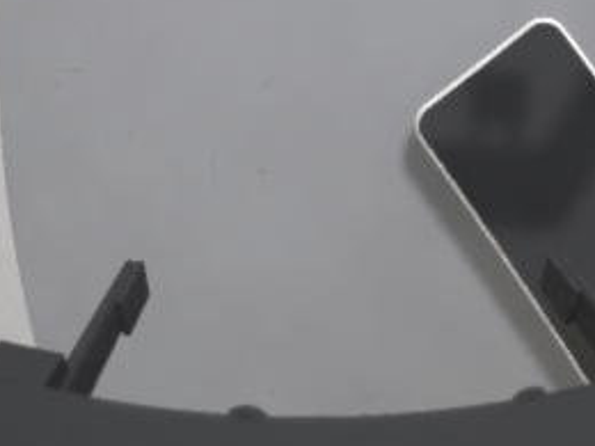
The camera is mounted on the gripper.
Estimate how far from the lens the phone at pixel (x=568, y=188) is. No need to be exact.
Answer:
about 0.17 m
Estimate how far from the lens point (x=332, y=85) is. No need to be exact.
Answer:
about 0.20 m
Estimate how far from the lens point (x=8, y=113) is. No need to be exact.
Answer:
about 0.29 m
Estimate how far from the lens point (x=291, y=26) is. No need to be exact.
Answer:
about 0.20 m
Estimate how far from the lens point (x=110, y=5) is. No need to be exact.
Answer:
about 0.24 m
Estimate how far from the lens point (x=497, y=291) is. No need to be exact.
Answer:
about 0.19 m
